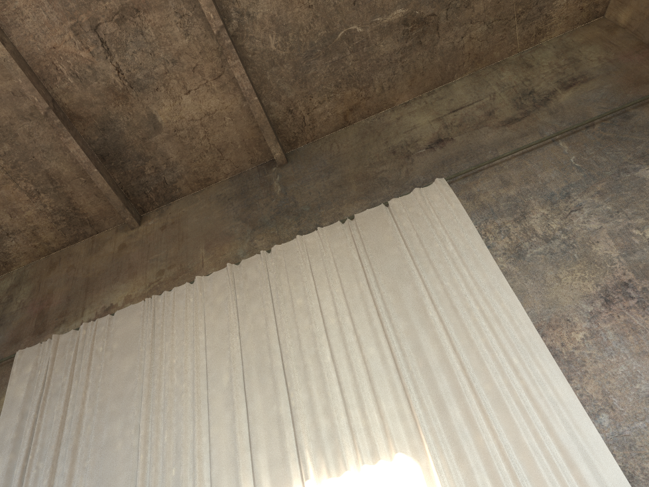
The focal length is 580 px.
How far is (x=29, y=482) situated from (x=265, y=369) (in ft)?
11.7

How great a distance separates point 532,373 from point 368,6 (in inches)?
273

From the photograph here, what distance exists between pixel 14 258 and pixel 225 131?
5.19m

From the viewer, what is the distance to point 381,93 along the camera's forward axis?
11.3 meters

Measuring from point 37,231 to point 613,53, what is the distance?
11.1m

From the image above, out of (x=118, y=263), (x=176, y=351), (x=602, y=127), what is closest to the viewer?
(x=176, y=351)

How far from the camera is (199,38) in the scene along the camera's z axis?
1017cm

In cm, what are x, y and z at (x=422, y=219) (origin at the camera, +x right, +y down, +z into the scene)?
(143, -33, 864)

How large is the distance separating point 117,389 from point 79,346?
4.84 ft

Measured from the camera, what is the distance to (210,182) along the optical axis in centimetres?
1180

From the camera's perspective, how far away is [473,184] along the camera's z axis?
907cm

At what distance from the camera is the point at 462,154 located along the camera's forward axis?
9.72 metres

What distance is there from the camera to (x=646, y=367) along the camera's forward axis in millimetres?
5984

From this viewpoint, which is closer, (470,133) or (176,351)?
(176,351)

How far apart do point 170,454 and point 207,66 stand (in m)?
6.61

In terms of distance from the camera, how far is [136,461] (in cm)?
717

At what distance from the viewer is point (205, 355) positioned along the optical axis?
8.21 m

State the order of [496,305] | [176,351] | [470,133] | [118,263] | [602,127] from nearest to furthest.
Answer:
1. [496,305]
2. [176,351]
3. [602,127]
4. [470,133]
5. [118,263]

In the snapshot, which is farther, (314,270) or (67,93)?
(67,93)

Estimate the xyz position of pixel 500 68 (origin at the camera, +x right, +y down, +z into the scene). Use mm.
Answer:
(3203, -3149, 11178)

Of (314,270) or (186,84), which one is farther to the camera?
(186,84)

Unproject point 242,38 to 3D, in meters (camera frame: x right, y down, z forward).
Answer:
(-1.37, -3.40, 10.31)

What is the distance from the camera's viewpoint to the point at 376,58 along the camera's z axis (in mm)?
10916
